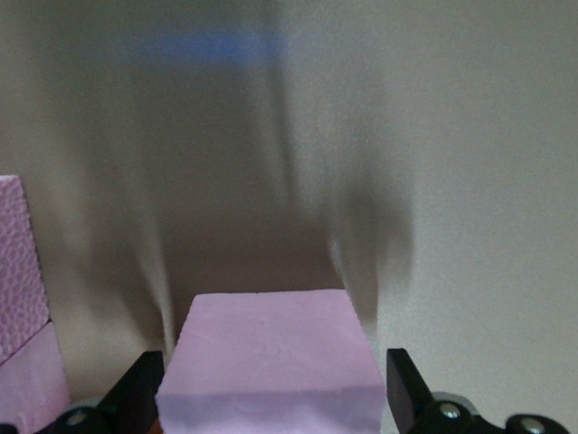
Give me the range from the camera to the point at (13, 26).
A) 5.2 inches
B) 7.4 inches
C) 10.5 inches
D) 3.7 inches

A

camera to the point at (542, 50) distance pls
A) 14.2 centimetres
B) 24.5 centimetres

A

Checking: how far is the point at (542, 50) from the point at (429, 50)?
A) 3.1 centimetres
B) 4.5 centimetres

B

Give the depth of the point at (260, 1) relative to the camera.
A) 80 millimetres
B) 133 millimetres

B

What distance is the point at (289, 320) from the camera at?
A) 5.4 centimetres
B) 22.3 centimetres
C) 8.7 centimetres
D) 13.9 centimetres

D

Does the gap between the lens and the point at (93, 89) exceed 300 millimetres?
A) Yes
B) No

B

